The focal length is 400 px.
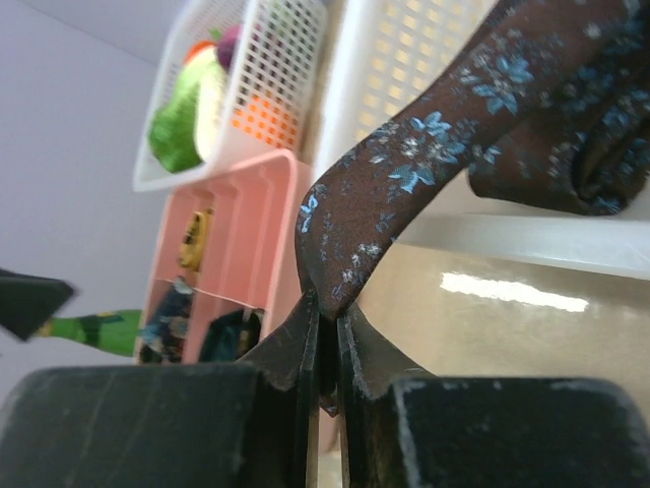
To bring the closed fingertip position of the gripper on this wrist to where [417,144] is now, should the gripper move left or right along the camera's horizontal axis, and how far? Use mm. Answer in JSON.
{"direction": "right", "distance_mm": 26}

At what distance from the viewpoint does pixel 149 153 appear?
60.4 centimetres

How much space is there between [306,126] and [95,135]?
481 millimetres

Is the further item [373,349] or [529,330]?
[529,330]

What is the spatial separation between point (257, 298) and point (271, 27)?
0.831 feet

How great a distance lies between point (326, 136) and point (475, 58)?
9.7 cm

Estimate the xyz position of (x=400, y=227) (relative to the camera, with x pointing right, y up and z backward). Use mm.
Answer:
(19, 6, -111)

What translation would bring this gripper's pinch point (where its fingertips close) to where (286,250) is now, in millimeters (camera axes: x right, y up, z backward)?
(-29, 18, -116)

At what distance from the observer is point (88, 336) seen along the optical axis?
52.1cm

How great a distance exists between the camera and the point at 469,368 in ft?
0.771

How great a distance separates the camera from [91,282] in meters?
0.711

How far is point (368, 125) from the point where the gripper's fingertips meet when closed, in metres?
0.108

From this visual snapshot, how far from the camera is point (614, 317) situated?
0.600ft

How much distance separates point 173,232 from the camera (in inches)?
19.47

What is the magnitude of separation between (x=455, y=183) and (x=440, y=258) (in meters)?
0.051

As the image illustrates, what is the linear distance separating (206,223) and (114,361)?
48.3 cm

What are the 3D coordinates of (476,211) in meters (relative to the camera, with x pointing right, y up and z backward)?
(0.090, 0.024, -0.250)

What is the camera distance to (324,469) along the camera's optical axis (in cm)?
31.4

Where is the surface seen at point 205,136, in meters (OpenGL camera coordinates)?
(-0.145, 0.129, -0.454)

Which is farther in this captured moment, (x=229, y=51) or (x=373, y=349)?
(x=229, y=51)

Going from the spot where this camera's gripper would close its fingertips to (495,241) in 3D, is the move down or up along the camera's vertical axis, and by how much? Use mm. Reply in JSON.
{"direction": "up", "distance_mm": 21}

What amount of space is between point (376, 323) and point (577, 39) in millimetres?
221

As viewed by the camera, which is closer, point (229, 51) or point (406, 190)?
point (406, 190)

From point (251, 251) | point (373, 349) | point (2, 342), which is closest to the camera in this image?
point (373, 349)

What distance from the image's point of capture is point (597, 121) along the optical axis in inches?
6.23

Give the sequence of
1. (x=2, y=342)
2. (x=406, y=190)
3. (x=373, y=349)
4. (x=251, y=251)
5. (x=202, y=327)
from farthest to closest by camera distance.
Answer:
(x=2, y=342) > (x=202, y=327) > (x=251, y=251) > (x=406, y=190) > (x=373, y=349)

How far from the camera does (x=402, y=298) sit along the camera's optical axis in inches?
11.26
